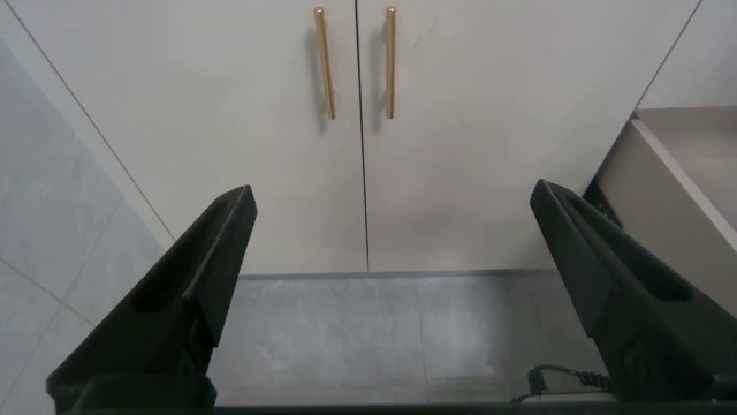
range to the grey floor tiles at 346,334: 86.9 cm
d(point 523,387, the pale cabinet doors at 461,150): 54.6 cm
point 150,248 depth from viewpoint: 73.7 cm
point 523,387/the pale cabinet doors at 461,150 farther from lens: point 523,387
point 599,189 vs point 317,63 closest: point 317,63
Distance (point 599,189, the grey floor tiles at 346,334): 60.1 cm
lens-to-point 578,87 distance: 49.1 cm
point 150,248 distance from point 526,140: 71.5 cm
